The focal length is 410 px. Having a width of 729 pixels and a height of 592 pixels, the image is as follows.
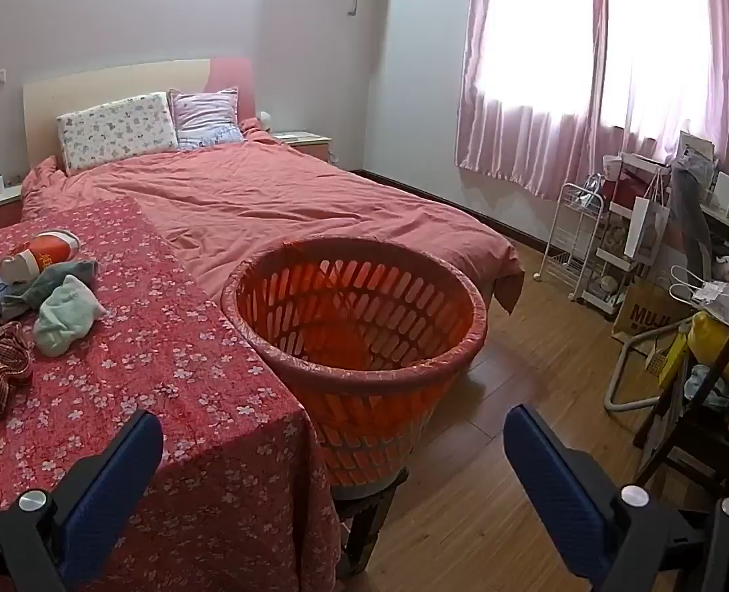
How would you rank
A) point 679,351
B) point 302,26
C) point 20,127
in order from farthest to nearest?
point 302,26 → point 20,127 → point 679,351

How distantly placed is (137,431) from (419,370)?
0.849ft

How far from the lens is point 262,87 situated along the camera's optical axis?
247.1 cm

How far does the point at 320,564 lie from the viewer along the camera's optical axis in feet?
1.110

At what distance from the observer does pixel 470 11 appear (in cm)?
212.8

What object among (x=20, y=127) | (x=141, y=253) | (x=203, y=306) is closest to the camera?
(x=203, y=306)

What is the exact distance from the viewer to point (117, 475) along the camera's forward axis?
0.076 metres

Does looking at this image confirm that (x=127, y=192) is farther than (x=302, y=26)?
No

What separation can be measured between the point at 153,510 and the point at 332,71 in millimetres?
3136

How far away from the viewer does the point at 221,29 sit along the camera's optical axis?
2079mm

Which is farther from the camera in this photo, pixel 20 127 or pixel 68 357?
pixel 20 127

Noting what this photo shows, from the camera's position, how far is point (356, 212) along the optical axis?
1.326 metres

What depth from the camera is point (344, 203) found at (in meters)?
1.390

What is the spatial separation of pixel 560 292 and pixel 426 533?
1.536 metres

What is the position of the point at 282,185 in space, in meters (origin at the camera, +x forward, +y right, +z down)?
(1.546, -0.317, -0.432)

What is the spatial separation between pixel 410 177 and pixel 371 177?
0.414 meters

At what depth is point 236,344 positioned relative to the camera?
0.309m

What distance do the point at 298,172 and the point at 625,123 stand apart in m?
1.705

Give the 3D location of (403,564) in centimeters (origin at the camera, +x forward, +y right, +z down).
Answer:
(78.5, 9.7, 60.4)

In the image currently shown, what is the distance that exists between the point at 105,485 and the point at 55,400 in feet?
0.746

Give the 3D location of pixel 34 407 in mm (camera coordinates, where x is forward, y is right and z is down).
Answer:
(215, -232, 80)

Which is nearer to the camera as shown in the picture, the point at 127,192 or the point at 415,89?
the point at 127,192

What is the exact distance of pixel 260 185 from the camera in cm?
155.2
